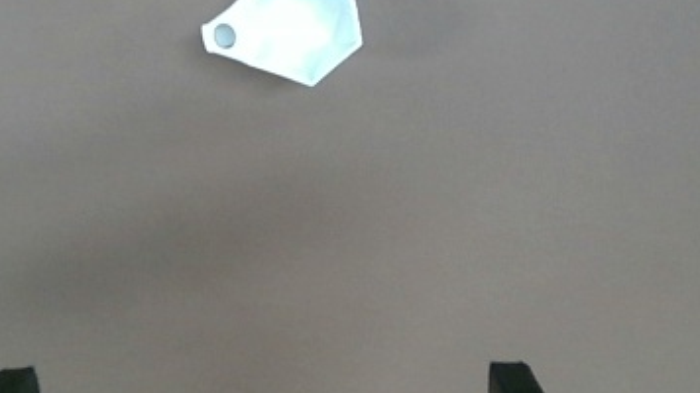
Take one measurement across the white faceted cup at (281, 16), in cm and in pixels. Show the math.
Real size ≈ 10.2 cm
Opposite edges: (237, 1), (360, 43)
Apparent size = √((360 − 237)² + (43 − 1)²) = 130 px
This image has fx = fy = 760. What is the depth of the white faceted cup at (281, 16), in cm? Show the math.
Depth = focal length × real size ÷ apparent size = 760 × 10.2 ÷ 130 = 59.6 cm
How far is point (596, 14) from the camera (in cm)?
62.0
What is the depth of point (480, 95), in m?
0.629
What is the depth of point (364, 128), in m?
0.637
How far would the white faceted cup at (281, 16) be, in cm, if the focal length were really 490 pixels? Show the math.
Depth = focal length × real size ÷ apparent size = 490 × 10.2 ÷ 130 = 38.4 cm
